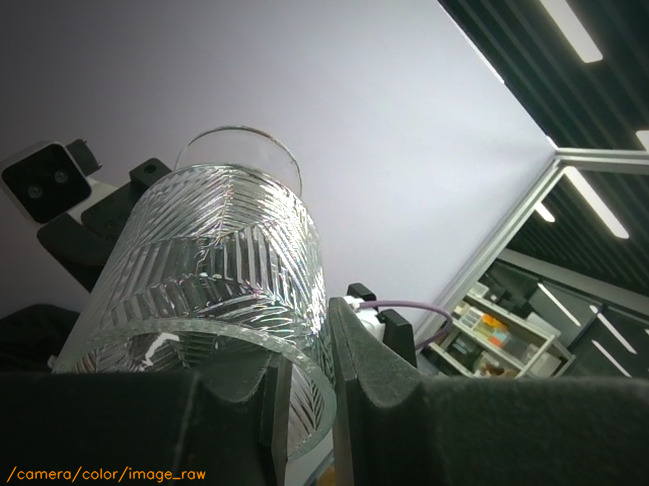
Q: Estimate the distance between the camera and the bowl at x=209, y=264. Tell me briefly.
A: It's 0.10 m away.
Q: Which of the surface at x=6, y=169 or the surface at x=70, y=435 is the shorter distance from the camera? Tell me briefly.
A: The surface at x=70, y=435, it seems.
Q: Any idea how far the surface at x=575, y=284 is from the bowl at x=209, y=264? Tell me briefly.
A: The distance is about 5.14 m.
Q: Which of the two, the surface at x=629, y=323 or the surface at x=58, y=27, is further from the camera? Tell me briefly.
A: The surface at x=629, y=323.
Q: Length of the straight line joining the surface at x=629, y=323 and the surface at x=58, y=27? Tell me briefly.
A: 4.91 m
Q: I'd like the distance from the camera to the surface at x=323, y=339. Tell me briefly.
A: It's 0.11 m away.
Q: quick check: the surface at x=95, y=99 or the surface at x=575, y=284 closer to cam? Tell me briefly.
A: Looks like the surface at x=95, y=99.
